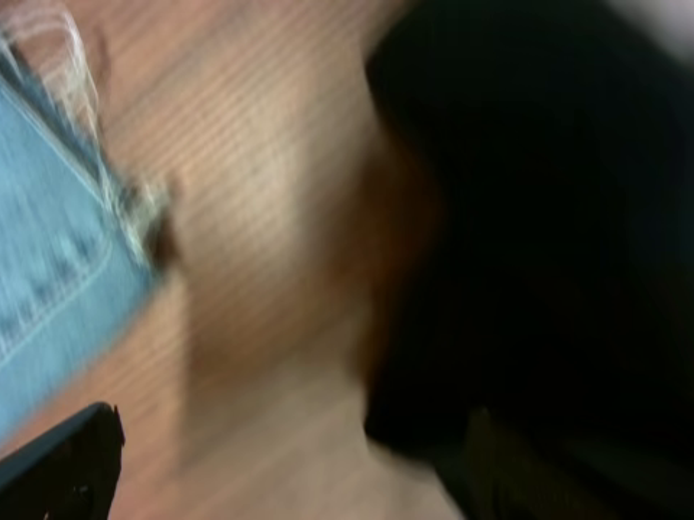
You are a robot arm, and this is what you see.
Q: In the wrist camera image, does the gripper need to move up or down to point straight at the black garment at (586, 217)?
A: up
Q: Is the black garment at (586, 217) on the gripper's right or left side?
A: right
Q: How far is the black garment at (586, 217) in front of your fingers, counting only the gripper's forward direction? In millimetres, please. Leave out the unit.
A: 40
